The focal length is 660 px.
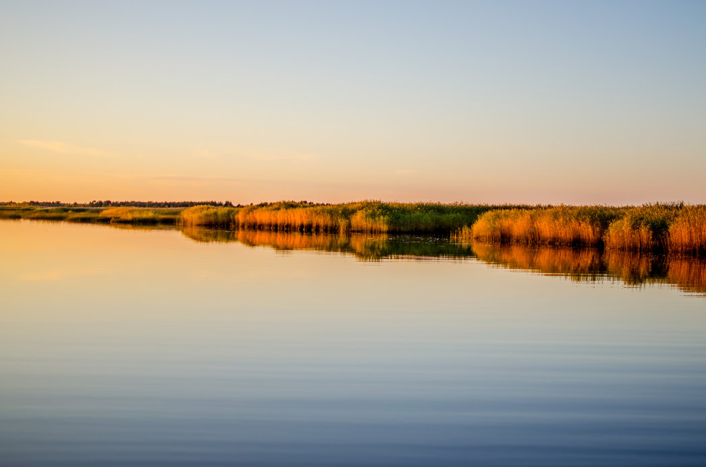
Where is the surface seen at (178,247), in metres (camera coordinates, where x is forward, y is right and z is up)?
(28.79, -7.58, -0.62)

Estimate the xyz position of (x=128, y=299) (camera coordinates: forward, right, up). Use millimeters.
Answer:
(13025, -4405, -1302)

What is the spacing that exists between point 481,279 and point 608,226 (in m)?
14.3

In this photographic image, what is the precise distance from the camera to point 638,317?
38.1ft

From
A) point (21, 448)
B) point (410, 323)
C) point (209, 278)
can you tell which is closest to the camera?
point (21, 448)

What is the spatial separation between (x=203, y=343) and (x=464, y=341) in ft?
11.9

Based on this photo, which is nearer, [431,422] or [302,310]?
[431,422]

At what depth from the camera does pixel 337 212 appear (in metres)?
45.9

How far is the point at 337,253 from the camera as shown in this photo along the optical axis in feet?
84.3

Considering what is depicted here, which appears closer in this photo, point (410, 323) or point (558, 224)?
point (410, 323)

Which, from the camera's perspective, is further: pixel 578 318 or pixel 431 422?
pixel 578 318

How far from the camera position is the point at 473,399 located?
6.38m

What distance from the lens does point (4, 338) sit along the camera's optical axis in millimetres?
9126

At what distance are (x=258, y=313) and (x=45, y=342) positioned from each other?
3668 millimetres

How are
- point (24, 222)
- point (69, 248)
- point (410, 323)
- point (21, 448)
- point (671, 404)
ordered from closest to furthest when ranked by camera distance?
point (21, 448), point (671, 404), point (410, 323), point (69, 248), point (24, 222)

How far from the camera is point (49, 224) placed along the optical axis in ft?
183

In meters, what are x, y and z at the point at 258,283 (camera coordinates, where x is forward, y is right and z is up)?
(16.01, -2.30, -1.22)

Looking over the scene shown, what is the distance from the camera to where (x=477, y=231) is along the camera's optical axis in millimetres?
35043

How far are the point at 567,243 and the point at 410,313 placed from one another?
19.7 m

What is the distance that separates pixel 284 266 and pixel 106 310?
8.87m

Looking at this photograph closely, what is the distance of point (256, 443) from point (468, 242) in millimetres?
30493

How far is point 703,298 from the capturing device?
13.9 metres

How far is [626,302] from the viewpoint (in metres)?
13.3
